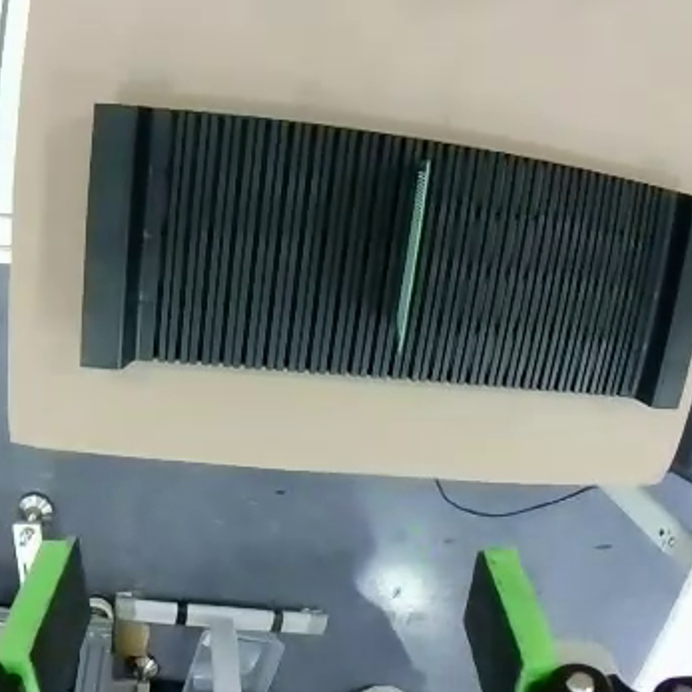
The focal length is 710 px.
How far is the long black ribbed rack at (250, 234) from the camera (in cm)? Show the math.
Actual size ≈ 17.6 cm
Opposite edges: (392, 377), (408, 139)
Size in pixels = sqrt((408 - 392)^2 + (377 - 139)^2) = 239 px
Distance from the camera = focal length * actual size / size in pixels = 710 * 17.6 / 239 = 52.3 cm
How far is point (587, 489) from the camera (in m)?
1.68
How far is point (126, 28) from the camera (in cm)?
45.2
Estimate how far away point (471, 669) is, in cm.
184.3
